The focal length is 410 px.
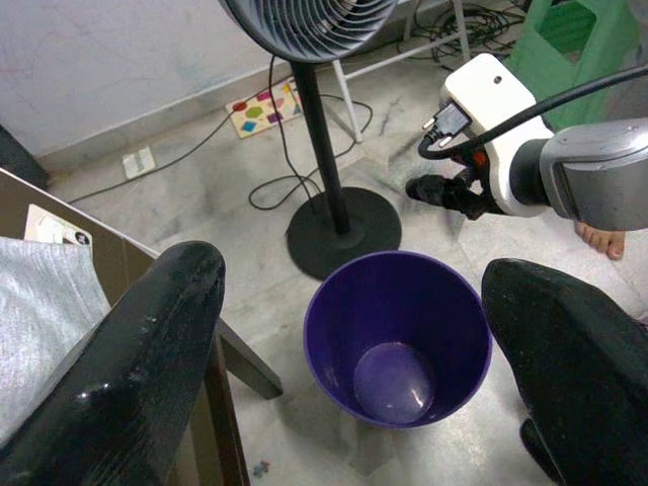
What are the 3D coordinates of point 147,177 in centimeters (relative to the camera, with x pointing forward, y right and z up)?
(120.8, -52.8, 19.2)

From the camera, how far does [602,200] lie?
228 millimetres

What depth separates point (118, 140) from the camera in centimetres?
126.4

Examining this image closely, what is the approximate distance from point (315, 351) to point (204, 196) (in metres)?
0.672

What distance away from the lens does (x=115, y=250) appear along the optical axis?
338 mm

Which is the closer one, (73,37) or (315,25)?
(315,25)

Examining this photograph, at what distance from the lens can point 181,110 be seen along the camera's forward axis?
128.6 cm

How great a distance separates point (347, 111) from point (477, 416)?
900 millimetres

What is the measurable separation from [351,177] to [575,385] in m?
1.061

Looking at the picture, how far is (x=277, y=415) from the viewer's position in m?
0.824

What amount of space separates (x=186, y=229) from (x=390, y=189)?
543 millimetres

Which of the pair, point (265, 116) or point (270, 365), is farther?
point (265, 116)

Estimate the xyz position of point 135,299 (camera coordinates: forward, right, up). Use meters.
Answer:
(0.068, -0.032, -0.009)

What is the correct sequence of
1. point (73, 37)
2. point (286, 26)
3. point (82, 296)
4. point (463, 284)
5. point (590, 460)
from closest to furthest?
point (590, 460) → point (82, 296) → point (286, 26) → point (463, 284) → point (73, 37)

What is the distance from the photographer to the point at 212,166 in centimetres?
119.9

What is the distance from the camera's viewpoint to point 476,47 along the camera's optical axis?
52.79 inches

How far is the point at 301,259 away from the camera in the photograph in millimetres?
973

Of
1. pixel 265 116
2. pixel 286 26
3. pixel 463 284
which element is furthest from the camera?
pixel 265 116

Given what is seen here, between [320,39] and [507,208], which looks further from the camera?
[320,39]

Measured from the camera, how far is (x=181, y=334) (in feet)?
0.236

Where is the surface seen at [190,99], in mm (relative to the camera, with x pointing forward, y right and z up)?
(1278, -423, 446)

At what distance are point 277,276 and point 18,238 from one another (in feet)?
2.388

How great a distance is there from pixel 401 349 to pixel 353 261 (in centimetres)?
29.1
